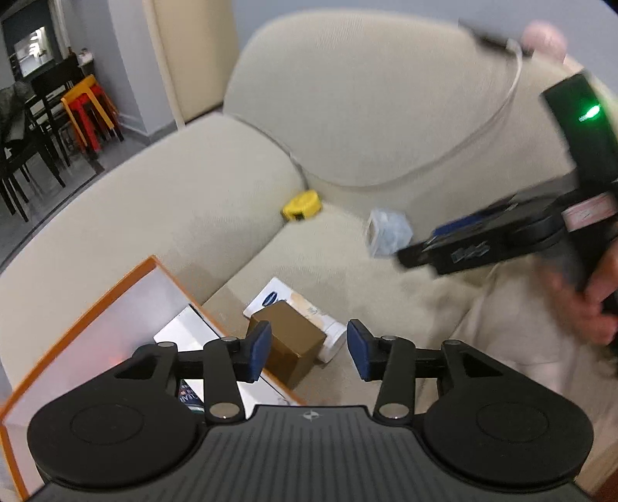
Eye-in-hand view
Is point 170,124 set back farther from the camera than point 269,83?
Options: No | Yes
Yes
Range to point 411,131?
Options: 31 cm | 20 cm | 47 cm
31 cm
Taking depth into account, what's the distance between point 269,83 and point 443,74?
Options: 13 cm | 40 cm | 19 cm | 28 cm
28 cm
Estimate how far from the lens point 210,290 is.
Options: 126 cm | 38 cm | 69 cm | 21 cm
38 cm
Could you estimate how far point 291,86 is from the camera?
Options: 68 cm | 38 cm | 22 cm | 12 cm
38 cm
